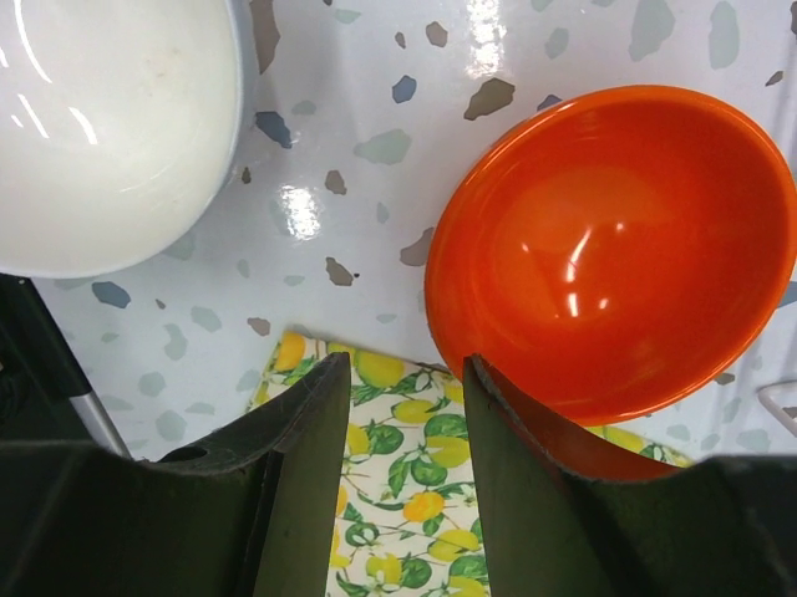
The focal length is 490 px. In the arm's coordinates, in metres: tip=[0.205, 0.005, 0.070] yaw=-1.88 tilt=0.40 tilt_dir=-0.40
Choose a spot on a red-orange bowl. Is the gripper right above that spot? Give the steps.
Red-orange bowl: pixel (613, 251)
Spot straight below the gripper: (399, 275)
Offset right in the image ~ 0.083 m
Offset up in the image ~ 0.015 m
Image right, in the arm's axes = (cos(yaw), sin(yaw)) = (cos(-1.88), sin(-1.88)) = (-0.304, -0.953)
Image up, in the arm's axes = (-sin(yaw), cos(yaw)) = (0.953, -0.304)
Move = offset right * image right + offset up * image up = 0.083 * (-0.304, -0.953) + 0.015 * (0.953, -0.304) = (-0.011, -0.084) m
New position = tip + move = (0.205, 0.005) + (-0.011, -0.084) = (0.194, -0.079) m
Distance to move = sqrt((-0.011)**2 + (-0.084)**2) = 0.085 m
Lined up (within 0.02 m)? 0.085 >= 0.02, so no
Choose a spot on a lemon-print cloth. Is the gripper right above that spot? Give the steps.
Lemon-print cloth: pixel (407, 540)
Spot straight below the gripper: (399, 275)
Offset right in the image ~ 0.002 m
Offset up in the image ~ -0.161 m
Image right, in the arm's axes = (cos(yaw), sin(yaw)) = (cos(-1.88), sin(-1.88)) = (-0.304, -0.953)
Image up, in the arm's axes = (-sin(yaw), cos(yaw)) = (0.953, -0.304)
Move = offset right * image right + offset up * image up = 0.002 * (-0.304, -0.953) + (-0.161) * (0.953, -0.304) = (-0.154, 0.047) m
New position = tip + move = (0.205, 0.005) + (-0.154, 0.047) = (0.051, 0.052) m
Distance to move = sqrt((-0.154)**2 + 0.047**2) = 0.161 m
Lined up (within 0.02 m)? 0.161 >= 0.02, so no
